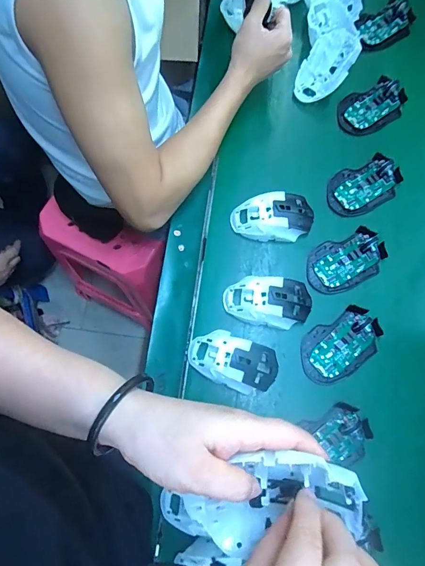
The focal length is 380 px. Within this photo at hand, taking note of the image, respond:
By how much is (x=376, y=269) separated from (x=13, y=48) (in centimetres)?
51.6

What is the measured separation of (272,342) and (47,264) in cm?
89.0

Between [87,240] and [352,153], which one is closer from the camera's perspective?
[352,153]

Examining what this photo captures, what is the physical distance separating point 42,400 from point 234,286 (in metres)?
0.315

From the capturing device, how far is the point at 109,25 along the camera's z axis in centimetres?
39.1

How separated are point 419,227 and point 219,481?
1.652ft

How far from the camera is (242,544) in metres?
0.253

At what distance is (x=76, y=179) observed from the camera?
0.655 meters

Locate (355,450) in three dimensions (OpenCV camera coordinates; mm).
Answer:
(177, 209, 470)

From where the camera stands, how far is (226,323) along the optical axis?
524 mm

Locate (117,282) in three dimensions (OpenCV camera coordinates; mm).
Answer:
(-225, -1, 899)

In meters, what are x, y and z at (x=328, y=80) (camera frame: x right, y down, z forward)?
(0.187, -0.325, 0.620)

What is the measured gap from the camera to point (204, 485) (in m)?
0.225

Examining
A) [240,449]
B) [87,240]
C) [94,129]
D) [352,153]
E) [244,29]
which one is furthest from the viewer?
[87,240]

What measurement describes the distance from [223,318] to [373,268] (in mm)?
224

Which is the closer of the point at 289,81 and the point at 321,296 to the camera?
the point at 321,296

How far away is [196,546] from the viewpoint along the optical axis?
43.8 centimetres

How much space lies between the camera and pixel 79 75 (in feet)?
1.355

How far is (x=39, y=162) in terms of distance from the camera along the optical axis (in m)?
1.037

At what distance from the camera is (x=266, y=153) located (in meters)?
0.618

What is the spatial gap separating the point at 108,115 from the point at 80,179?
0.249 meters

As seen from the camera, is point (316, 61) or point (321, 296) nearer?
point (321, 296)

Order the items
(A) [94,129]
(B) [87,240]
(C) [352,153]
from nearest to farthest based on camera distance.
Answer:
(A) [94,129], (C) [352,153], (B) [87,240]
